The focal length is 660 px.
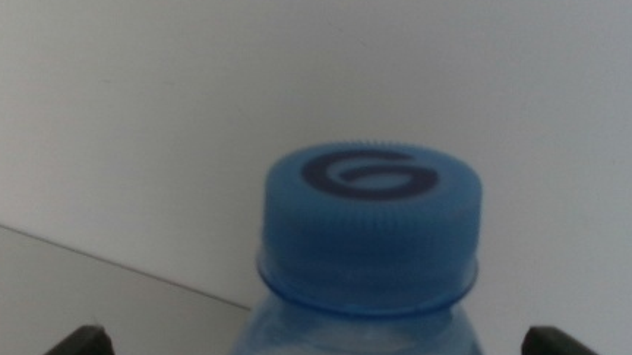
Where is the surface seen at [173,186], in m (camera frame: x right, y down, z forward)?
(-0.073, 0.004, 0.335)

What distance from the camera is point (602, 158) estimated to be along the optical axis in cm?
24.1

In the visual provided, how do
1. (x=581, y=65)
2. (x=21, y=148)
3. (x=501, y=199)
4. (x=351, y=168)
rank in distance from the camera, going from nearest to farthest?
(x=581, y=65), (x=501, y=199), (x=351, y=168), (x=21, y=148)

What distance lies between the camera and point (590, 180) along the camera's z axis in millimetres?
245

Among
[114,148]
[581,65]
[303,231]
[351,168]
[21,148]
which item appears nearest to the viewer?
[581,65]

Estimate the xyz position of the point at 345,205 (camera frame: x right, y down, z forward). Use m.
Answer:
(0.013, 0.012, 0.294)

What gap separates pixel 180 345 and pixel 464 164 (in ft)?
0.540

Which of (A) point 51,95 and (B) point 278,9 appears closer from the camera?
(B) point 278,9

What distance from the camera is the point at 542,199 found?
10.13 inches

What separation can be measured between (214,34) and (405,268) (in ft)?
0.437

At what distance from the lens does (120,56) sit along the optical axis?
312 mm

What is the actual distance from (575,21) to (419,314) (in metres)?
0.146

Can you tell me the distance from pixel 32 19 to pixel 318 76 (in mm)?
156

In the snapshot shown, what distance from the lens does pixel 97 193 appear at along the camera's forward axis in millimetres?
360

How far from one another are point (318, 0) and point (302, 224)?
10.4 centimetres

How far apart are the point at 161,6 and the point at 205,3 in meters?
0.023

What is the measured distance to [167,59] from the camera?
0.990ft

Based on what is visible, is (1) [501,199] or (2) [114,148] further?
(2) [114,148]

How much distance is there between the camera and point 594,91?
0.232 metres

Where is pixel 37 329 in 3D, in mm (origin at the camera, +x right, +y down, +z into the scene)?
(-141, 77, 327)

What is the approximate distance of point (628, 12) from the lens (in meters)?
0.219

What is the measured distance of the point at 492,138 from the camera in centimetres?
25.5

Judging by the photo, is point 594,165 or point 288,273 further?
point 288,273
